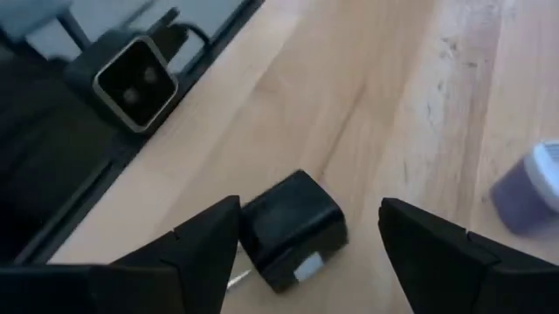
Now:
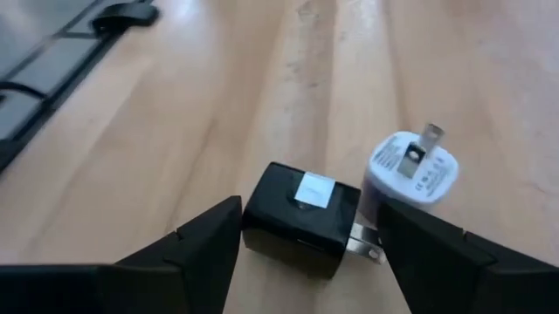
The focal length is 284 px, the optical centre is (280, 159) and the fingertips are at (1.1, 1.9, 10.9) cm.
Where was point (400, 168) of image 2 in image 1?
out of view
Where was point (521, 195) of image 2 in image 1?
out of view
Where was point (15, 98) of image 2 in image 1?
[189, 39]
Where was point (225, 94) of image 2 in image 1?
[376, 61]
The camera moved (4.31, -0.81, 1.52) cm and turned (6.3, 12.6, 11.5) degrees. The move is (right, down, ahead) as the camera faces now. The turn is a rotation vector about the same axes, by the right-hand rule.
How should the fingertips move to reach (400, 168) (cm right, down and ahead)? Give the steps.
Match in image 1: out of view, so can't triangulate
Depth ≈ 10.0 cm
Right of the camera = (x - centre x) × depth / focal length = (400 - 280) × 10.0 / 284 = 4.2 cm
Down from the camera = (y - centre y) × depth / focal length = (168 - 159) × 10.0 / 284 = 0.3 cm
From the fingertips = (right, down, depth) - fingertips = (4.2, 0.3, 10.0) - (1.1, 1.9, 10.9) = (3.1, -1.6, -0.9) cm
If I closed now, would that point be between the fingertips? maybe
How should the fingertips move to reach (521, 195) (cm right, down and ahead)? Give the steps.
Match in image 1: out of view, so can't triangulate
Depth ≈ 12.8 cm
Right of the camera = (x - centre x) × depth / focal length = (521 - 280) × 12.8 / 284 = 10.9 cm
Down from the camera = (y - centre y) × depth / focal length = (195 - 159) × 12.8 / 284 = 1.6 cm
From the fingertips = (right, down, depth) - fingertips = (10.9, 1.6, 12.8) - (1.1, 1.9, 10.9) = (9.8, -0.3, 1.9) cm
If I closed now, would that point be between the fingertips? no
